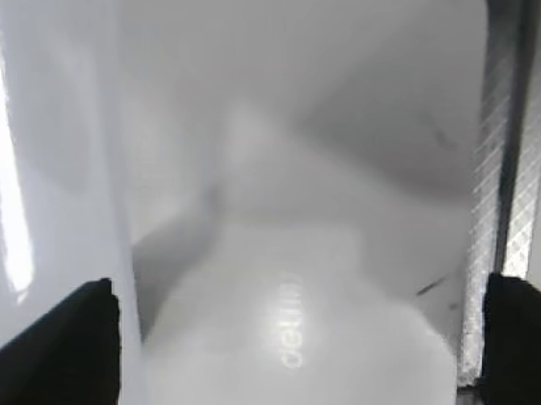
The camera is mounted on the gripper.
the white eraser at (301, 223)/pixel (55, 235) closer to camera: white eraser at (301, 223)
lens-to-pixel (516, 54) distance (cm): 12.3
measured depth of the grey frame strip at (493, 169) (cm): 13.2
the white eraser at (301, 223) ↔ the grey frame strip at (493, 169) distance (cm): 4.8
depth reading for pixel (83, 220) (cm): 15.8
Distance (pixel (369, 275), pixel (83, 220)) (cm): 7.8
